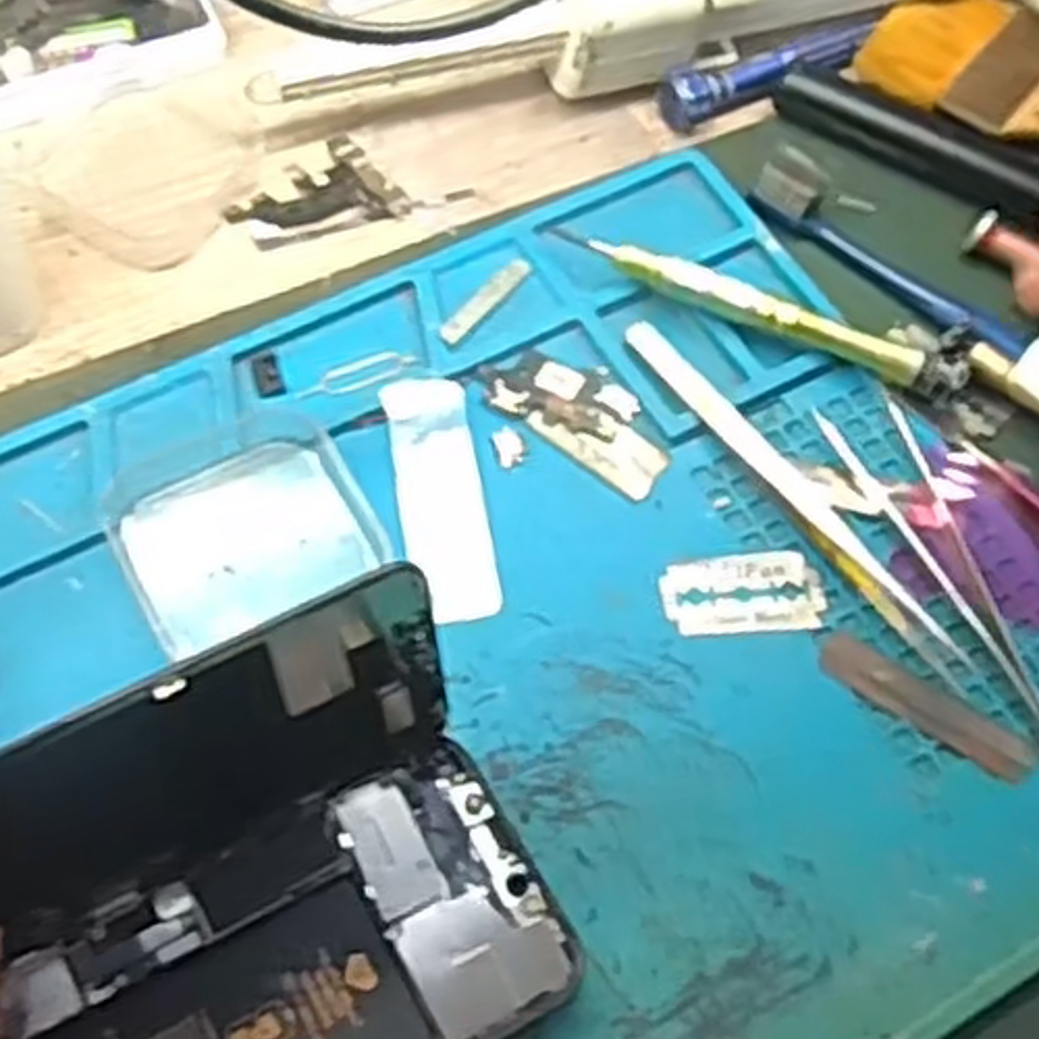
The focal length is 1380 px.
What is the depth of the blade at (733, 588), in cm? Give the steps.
Edges: (659, 599), (825, 590)
True size parallel to the image plane ~ 4.4 cm
Size in the image = sqrt((825 - 659)**2 + (599 - 590)**2) = 166 px
Depth = focal length * true size / size in the image = 1380 * 4.4 / 166 = 36.6 cm
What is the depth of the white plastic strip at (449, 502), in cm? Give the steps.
Edges: (418, 378), (463, 624)
True size parallel to the image plane ~ 6.7 cm
Size in the image = sqrt((463 - 418)**2 + (624 - 378)**2) = 250 px
Depth = focal length * true size / size in the image = 1380 * 6.7 / 250 = 37.0 cm
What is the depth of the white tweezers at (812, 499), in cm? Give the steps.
Edges: (631, 323), (957, 667)
True size parallel to the image plane ~ 12.9 cm
Size in the image = sqrt((957 - 631)**2 + (667 - 323)**2) = 474 px
Depth = focal length * true size / size in the image = 1380 * 12.9 / 474 = 37.6 cm
